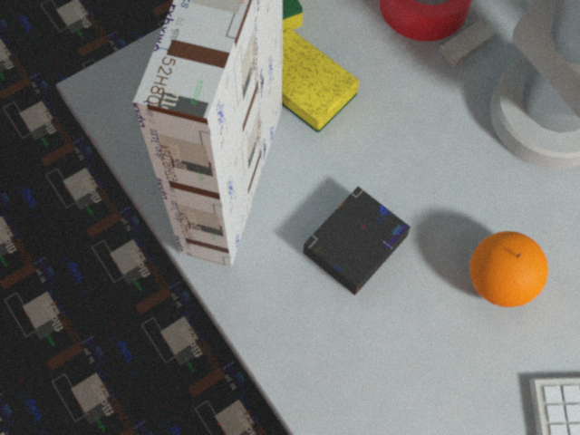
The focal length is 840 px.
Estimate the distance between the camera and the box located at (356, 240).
Maybe 88.3 centimetres.

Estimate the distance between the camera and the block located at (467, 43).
Maybe 99.9 centimetres.

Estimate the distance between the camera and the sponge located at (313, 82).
Maybe 95.6 centimetres.

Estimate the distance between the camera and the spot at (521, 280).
Maybe 82.8 centimetres.

